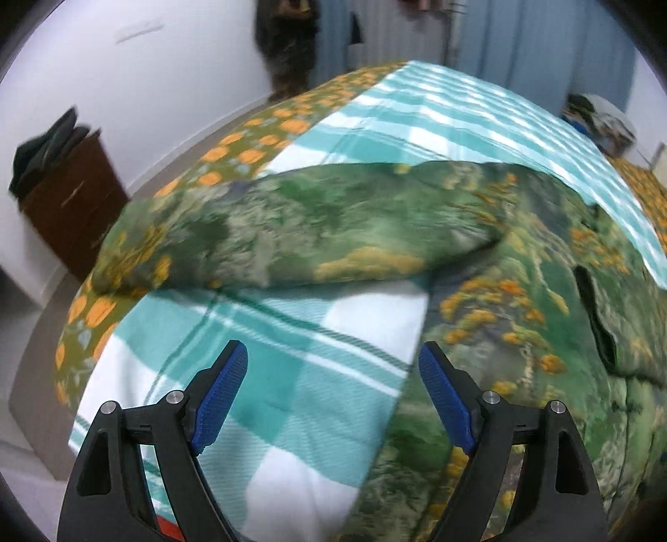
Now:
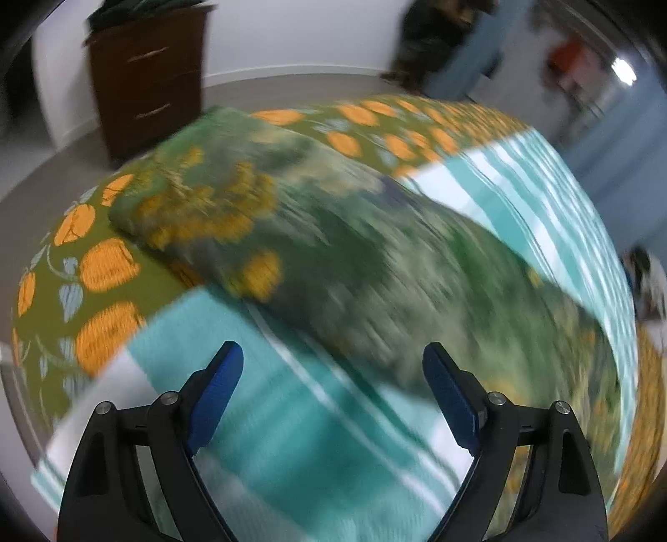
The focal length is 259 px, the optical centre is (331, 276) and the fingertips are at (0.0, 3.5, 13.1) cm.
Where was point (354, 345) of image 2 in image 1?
[222, 278]
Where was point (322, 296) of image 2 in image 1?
[194, 260]
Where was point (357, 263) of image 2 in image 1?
[210, 235]
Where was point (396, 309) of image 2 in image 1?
[241, 245]
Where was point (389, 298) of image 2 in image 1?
[231, 245]
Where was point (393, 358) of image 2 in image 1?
[246, 272]
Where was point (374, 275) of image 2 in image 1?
[222, 236]
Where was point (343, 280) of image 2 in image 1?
[204, 248]
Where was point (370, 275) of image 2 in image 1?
[219, 238]
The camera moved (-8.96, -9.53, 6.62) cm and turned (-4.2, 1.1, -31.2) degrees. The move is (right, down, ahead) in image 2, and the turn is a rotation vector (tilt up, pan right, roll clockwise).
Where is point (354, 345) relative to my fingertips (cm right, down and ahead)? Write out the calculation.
Same point in image 1: (222, 278)
Lens distortion: small
Corrected for the turn = (222, 278) rotated by (4.2, -1.1, 31.2) degrees = (235, 201)
Parallax in y = 201 - 345 = -144 px
Pixels from centre = 201 - 276 = -75 px
Depth = (focal length * move down - pixels from centre * move ahead) / parallax = (259 * (-9.53) - (-75) * 6.62) / (-144) = (-2468.27 - (-496.5)) / (-144) = -1971.77 / (-144) = 13.7 cm
Right of the camera: about 1.3 cm
Down from the camera: about 3.8 cm
Offset = (right, down, depth) - fingertips = (1.3, 3.8, 13.7) - (0.0, 3.5, 13.1) = (1.3, 0.3, 0.6) cm
Between the fingers? maybe
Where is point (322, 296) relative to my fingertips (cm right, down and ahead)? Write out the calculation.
Same point in image 1: (194, 260)
Lens distortion: too large to triangulate
Estimated depth: about 13.7 cm
Right of the camera = (x - centre x) * depth / focal length = (322 - 331) * 13.7 / 259 = -0.5 cm
Down from the camera = (y - centre y) * depth / focal length = (296 - 276) * 13.7 / 259 = 1.1 cm
Offset = (right, down, depth) - fingertips = (-0.5, 1.1, 13.7) - (0.0, 3.5, 13.1) = (-0.5, -2.4, 0.6) cm
Between the fingers? no
